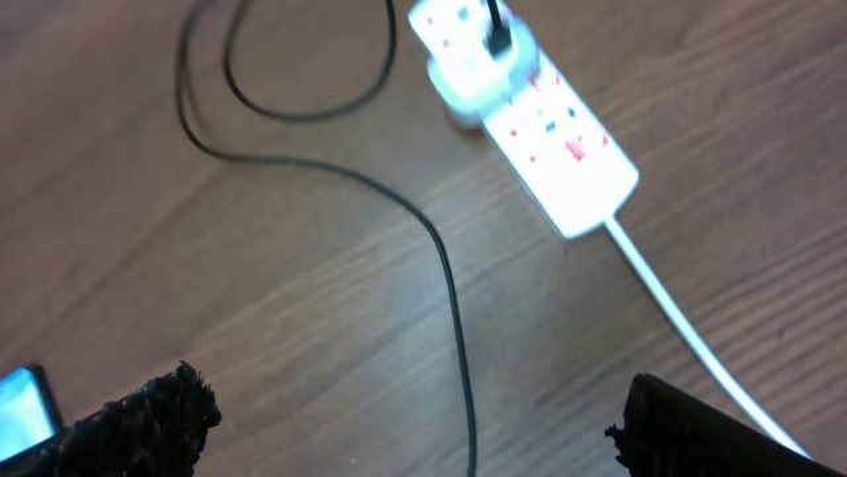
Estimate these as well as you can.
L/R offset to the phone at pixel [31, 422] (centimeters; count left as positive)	33.0
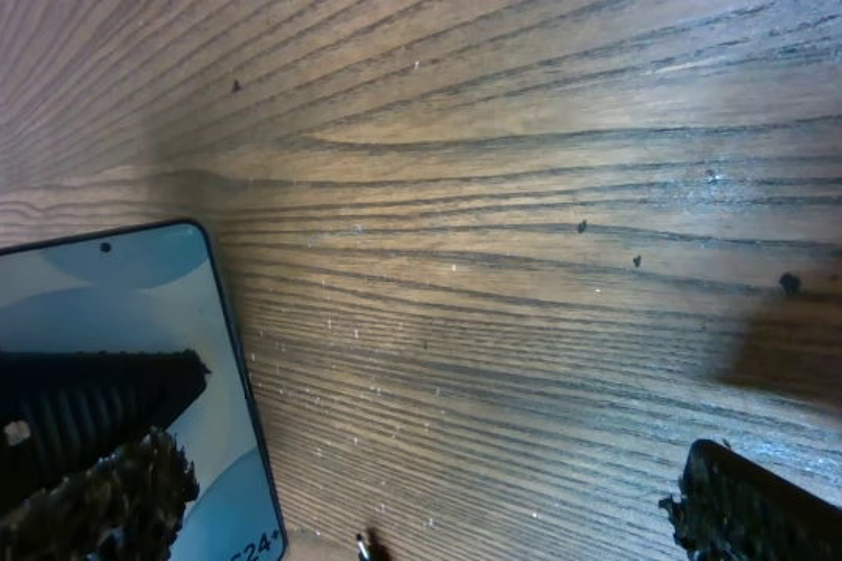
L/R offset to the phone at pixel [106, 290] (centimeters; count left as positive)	10.9
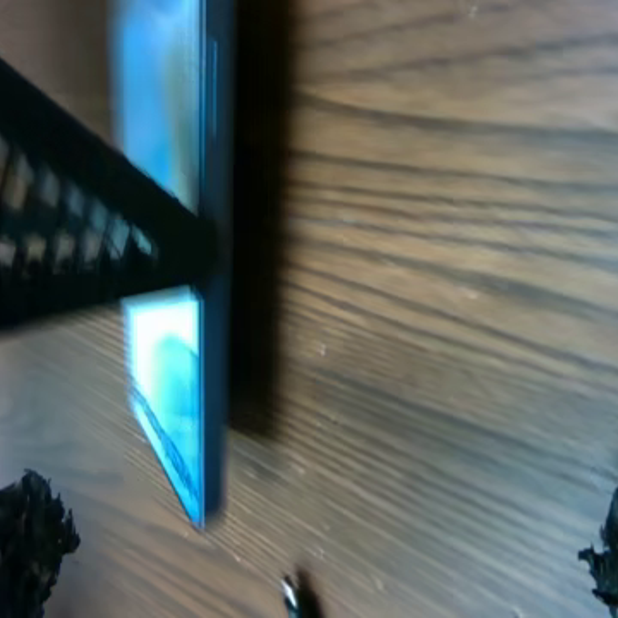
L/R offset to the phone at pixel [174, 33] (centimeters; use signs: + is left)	4.2
